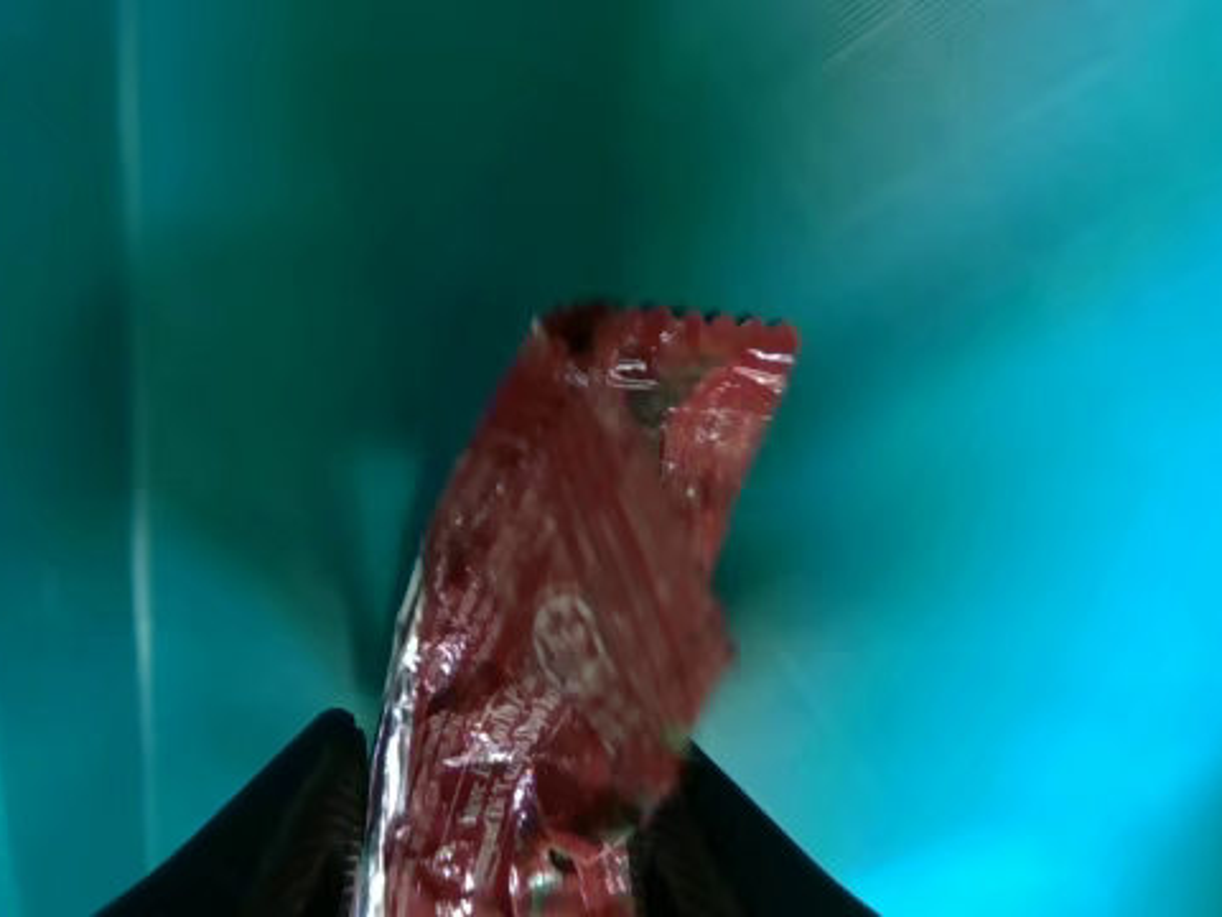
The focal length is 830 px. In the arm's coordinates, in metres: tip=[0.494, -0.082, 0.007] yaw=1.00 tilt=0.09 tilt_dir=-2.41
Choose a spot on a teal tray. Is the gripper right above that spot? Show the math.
Teal tray: pixel (232, 212)
Going straight down, the gripper lands at: (490, 754)
Error right in the image ≈ -0.026 m
Error up in the image ≈ 0.058 m
Image right, in the arm's axes = (cos(yaw), sin(yaw)) = (cos(1.00), sin(1.00)) = (0.540, 0.841)
Image up, in the arm's axes = (-sin(yaw), cos(yaw)) = (-0.841, 0.540)
Move = error right × image right + error up × image up = -0.026 × (0.540, 0.841) + 0.058 × (-0.841, 0.540) = (-0.063, 0.009) m
New position = tip + move = (0.494, -0.082) + (-0.063, 0.009) = (0.431, -0.073) m
Distance to move = √((-0.063)² + 0.009²) = 0.064 m
Lined up (within 0.02 m)? 0.064 ≥ 0.02, so no
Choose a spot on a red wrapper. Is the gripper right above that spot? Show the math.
Red wrapper: pixel (561, 640)
Going straight down, the gripper lands at: (490, 754)
Error right in the image ≈ 0.008 m
Error up in the image ≈ 0.022 m
Image right, in the arm's axes = (cos(yaw), sin(yaw)) = (cos(1.00), sin(1.00)) = (0.540, 0.841)
Image up, in the arm's axes = (-sin(yaw), cos(yaw)) = (-0.841, 0.540)
Move = error right × image right + error up × image up = 0.008 × (0.540, 0.841) + 0.022 × (-0.841, 0.540) = (-0.014, 0.019) m
New position = tip + move = (0.494, -0.082) + (-0.014, 0.019) = (0.480, -0.063) m
Distance to move = √((-0.014)² + 0.019²) = 0.024 m
Lined up (within 0.02 m)? 0.024 ≥ 0.02, so no
